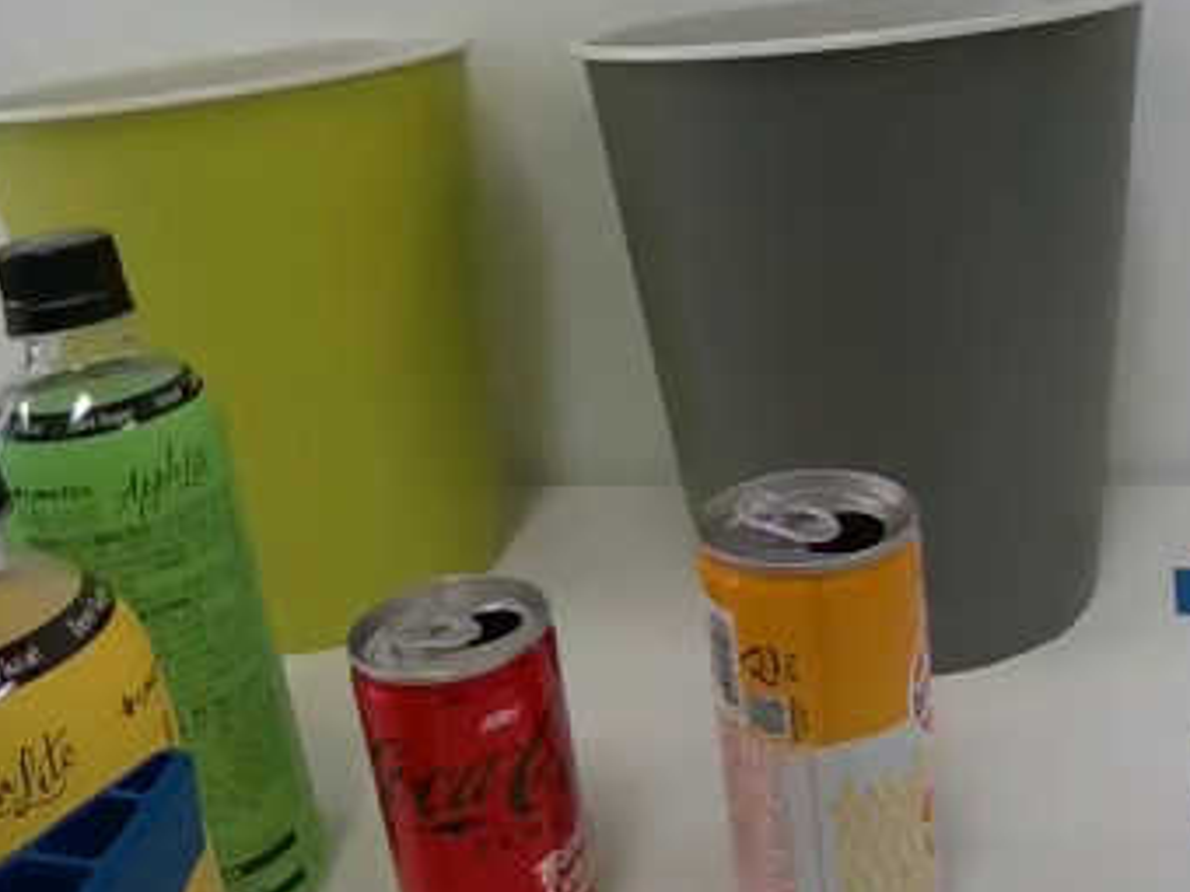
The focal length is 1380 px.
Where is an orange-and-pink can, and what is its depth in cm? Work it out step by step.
Position in the image: (827, 750)
Edge pixels: (722, 762), (931, 746)
Apparent size = √((931 - 722)² + (762 - 746)²) = 210 px
Real size ≈ 5.0 cm
Distance from the camera = focal length × real size / apparent size = 1380 × 5.0 / 210 = 32.9 cm
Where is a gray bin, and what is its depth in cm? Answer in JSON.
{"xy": [887, 299], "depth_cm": 44.1}
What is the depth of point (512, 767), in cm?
33.5
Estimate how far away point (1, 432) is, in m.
0.353
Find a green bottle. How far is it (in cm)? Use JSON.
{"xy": [159, 582], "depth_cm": 36.1}
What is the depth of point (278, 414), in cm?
52.1
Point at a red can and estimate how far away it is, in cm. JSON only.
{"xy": [484, 785], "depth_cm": 33.3}
